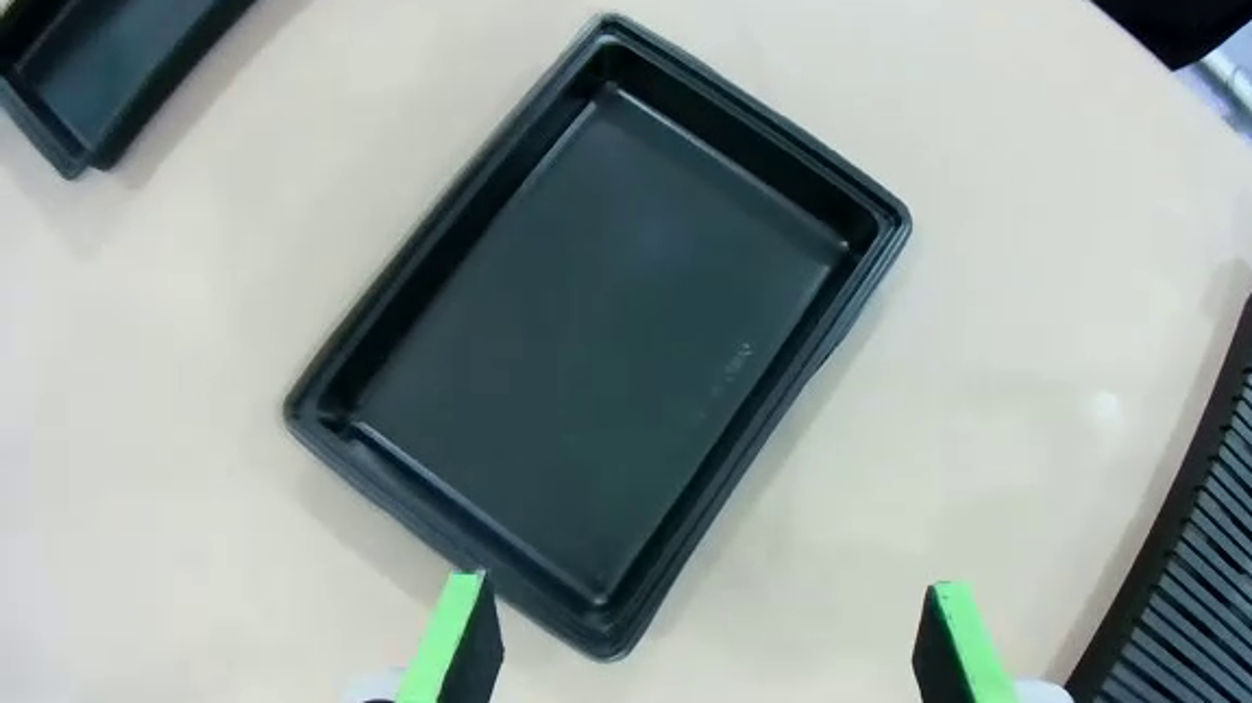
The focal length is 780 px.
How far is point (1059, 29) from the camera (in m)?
0.329
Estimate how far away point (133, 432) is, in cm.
25.2
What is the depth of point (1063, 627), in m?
0.283
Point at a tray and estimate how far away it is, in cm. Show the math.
Location: (558, 379)
Endpoints: (434, 213), (762, 440)
Span in pixels = √((762 − 434)² + (440 − 213)²) = 399 px
Real span ≈ 13.3 cm
Distance = focal length × real span ÷ span in pixels = 780 × 13.3 ÷ 399 = 26.0 cm
